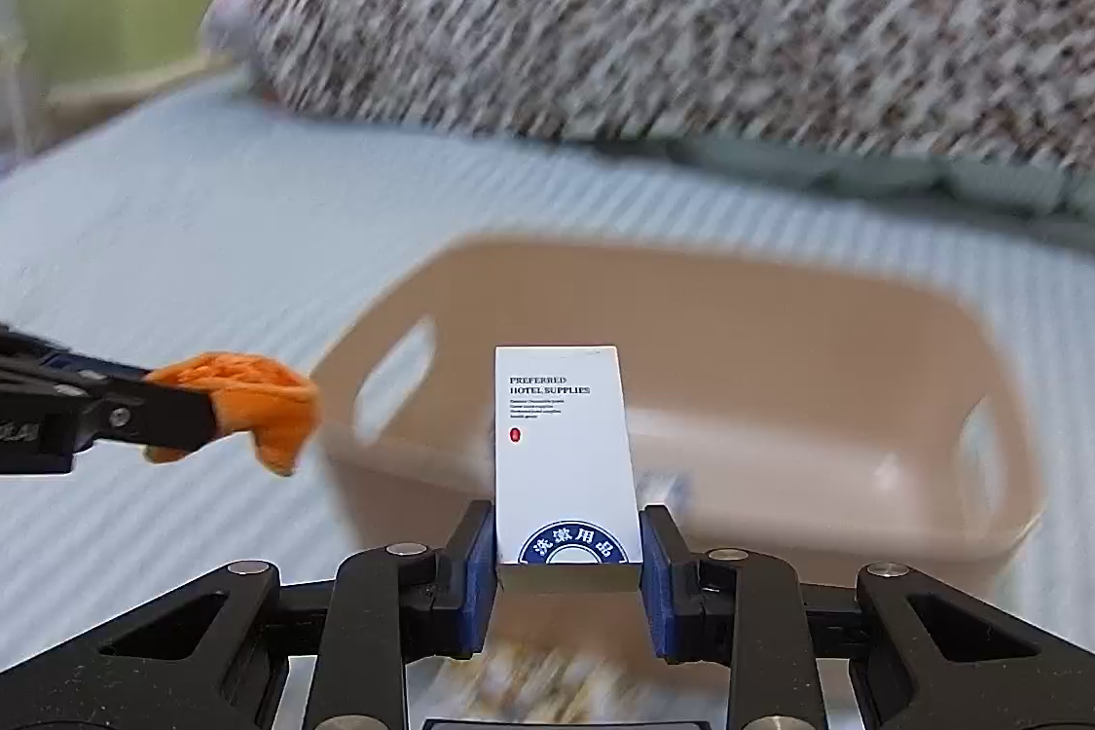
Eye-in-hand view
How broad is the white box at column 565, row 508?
I'd estimate 1.0 inches.
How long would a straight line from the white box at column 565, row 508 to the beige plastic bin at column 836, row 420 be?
12.7 inches
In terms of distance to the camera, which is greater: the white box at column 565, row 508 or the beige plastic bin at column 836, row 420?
the beige plastic bin
